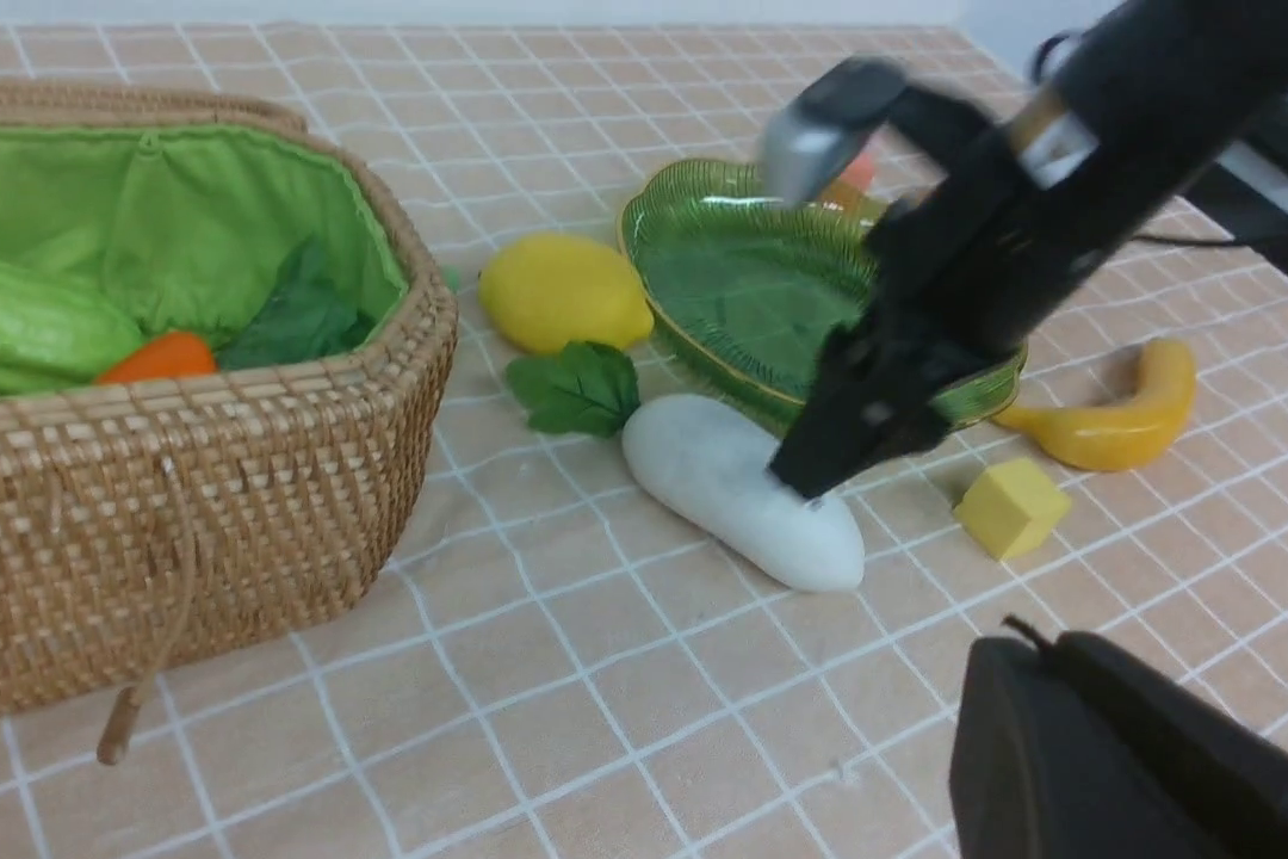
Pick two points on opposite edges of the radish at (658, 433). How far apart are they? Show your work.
True size: about 18.8 cm
Endpoints: (534, 356), (864, 562)
Apparent size = sqrt((864 - 534)^2 + (562 - 356)^2) = 389 px
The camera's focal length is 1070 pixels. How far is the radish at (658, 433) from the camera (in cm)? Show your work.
Distance = focal length * true size / apparent size = 1070 * 18.8 / 389 = 51.7 cm
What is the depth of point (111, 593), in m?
0.34
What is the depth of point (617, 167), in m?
0.78
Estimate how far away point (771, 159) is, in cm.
34.9
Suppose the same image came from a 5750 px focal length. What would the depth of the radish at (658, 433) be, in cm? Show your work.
Distance = focal length * true size / apparent size = 5750 * 18.8 / 389 = 277.9 cm
